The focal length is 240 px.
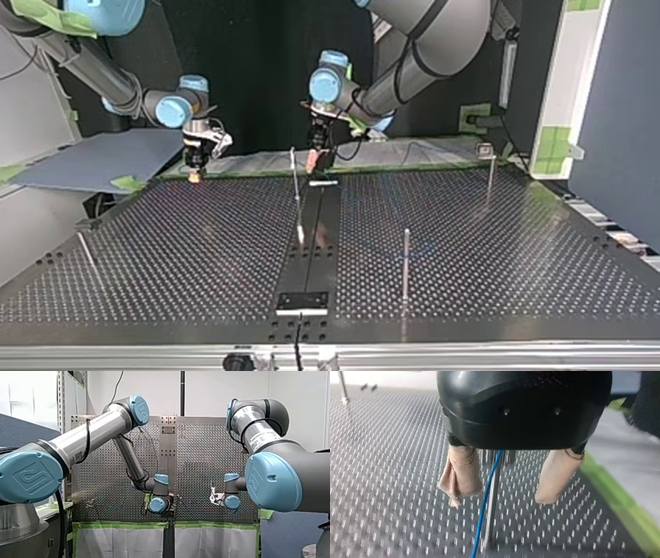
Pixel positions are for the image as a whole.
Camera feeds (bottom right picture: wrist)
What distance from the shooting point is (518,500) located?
34.9 cm

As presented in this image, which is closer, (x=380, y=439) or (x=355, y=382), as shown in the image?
(x=380, y=439)

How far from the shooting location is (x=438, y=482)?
0.366 m

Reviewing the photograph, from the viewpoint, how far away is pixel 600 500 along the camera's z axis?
37.2 centimetres

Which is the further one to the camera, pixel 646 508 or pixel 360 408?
pixel 360 408

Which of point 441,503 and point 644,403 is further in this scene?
point 644,403

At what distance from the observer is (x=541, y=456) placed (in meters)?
0.474

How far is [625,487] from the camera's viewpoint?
410 millimetres

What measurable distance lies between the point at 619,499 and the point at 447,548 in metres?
0.279

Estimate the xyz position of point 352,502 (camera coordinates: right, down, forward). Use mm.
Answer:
(-190, 40, 310)

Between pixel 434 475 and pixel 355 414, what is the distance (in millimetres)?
323

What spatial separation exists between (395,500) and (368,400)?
454 millimetres

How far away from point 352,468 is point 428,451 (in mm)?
125

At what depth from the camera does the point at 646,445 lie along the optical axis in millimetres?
605

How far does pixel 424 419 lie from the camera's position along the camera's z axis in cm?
57.2

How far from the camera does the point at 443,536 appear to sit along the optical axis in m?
0.278

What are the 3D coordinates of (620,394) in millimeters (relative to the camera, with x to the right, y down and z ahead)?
(454, -284, 875)

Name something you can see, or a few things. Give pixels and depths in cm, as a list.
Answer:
- slim metal post (493, 514): 25.4 cm
